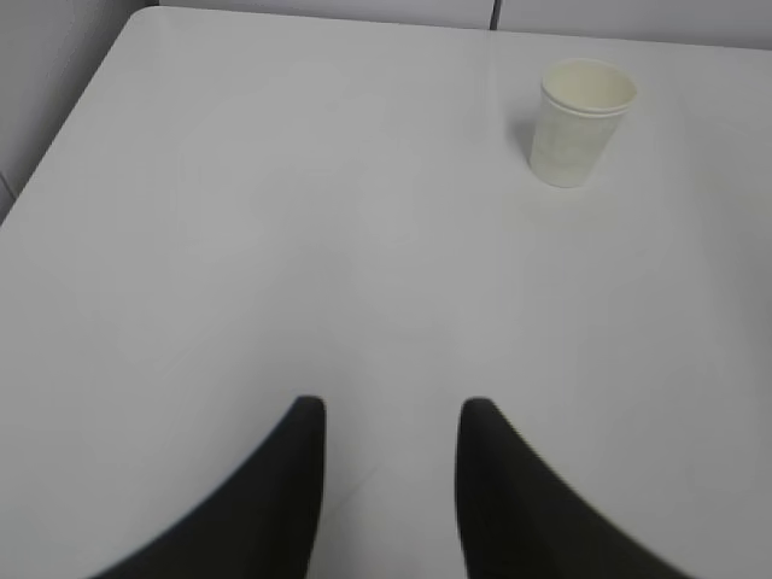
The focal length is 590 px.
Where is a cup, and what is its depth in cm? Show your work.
Location: (588, 95)
Endpoints: (541, 101), (608, 140)
Apparent size = √((608 - 541)² + (140 - 101)²) = 78 px
Actual size ≈ 6.0 cm
Distance from the camera = focal length · actual size / apparent size = 590 · 6.0 / 78 = 45.4 cm
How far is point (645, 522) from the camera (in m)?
0.33
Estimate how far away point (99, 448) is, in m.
0.34
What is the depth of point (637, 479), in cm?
34.7
